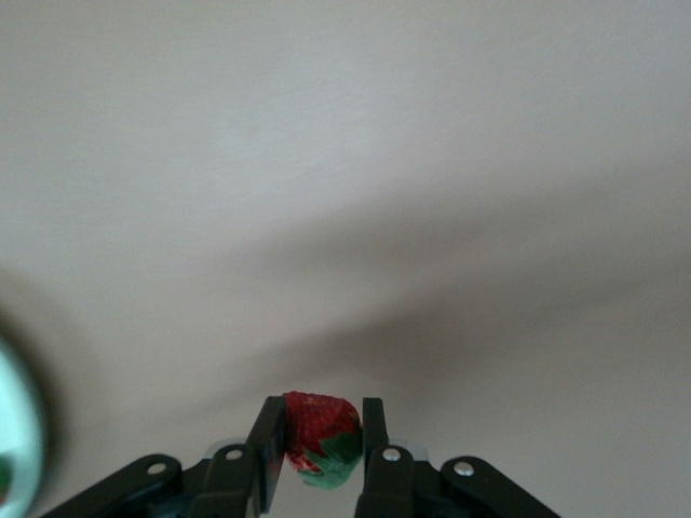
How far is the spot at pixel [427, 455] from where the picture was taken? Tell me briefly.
About 0.244 m from the camera.
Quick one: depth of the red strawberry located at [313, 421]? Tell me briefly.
That's 0.146 m.
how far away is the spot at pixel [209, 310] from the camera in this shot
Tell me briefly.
0.256 m from the camera.
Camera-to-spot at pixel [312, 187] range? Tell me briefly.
About 0.240 m.
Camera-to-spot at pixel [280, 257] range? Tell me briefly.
0.249 m or so.
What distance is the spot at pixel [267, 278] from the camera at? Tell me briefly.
Its depth is about 0.251 m.
